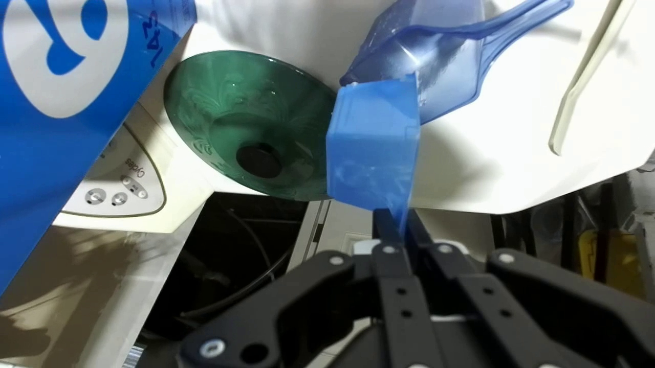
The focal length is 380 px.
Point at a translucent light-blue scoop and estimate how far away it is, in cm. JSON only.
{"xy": [370, 153], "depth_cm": 15.7}
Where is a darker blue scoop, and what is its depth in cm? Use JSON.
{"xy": [450, 67], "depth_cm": 22.1}
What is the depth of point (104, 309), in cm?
76.8
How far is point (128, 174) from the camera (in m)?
0.452
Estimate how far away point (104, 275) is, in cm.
75.8
